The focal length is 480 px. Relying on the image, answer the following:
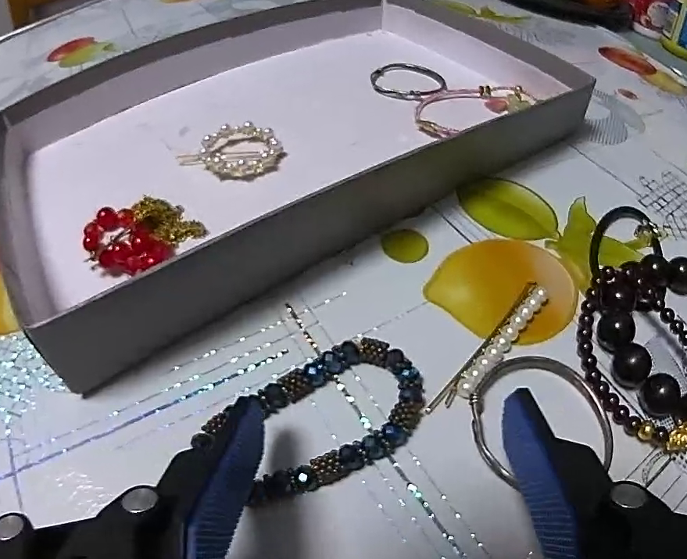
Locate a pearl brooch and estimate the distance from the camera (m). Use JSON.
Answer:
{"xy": [240, 151], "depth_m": 0.232}

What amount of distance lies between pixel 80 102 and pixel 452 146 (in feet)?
0.73

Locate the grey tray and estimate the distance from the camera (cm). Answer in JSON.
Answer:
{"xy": [244, 252], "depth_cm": 15.0}

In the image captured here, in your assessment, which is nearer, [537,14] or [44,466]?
[44,466]

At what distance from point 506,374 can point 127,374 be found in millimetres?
127

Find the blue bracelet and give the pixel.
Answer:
(334, 417)

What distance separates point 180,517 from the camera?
0.243ft

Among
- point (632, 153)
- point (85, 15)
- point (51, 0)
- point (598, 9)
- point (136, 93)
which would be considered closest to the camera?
point (632, 153)

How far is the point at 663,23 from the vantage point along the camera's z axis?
412 mm

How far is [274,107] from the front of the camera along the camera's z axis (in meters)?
0.26

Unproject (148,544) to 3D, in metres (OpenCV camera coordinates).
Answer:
(-0.034, 0.044, 0.068)

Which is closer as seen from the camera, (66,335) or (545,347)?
(66,335)

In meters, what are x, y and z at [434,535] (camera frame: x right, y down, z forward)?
(0.024, 0.070, 0.116)

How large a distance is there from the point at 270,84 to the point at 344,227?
15.5cm

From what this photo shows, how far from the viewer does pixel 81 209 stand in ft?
0.67

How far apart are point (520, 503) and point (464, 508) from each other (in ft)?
0.06

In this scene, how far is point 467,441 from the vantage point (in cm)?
13.5

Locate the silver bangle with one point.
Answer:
[541, 417]

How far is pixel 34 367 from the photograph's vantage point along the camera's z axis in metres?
0.15

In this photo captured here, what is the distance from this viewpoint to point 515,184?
22.0 cm

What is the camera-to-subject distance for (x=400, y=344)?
16.0 centimetres

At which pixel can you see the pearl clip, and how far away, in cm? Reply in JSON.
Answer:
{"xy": [502, 346], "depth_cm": 15.4}
